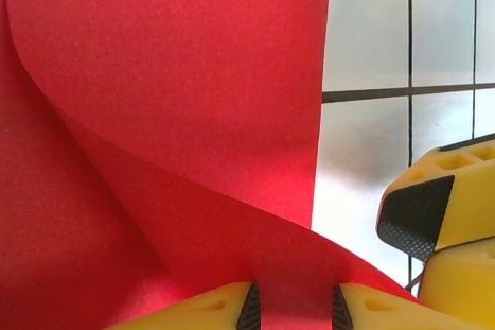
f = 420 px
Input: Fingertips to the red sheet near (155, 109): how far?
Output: 5.5cm
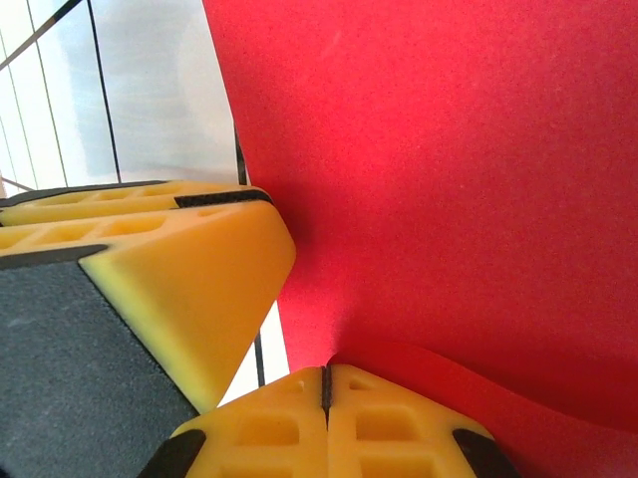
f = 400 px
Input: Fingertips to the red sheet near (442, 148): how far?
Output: 6.0cm
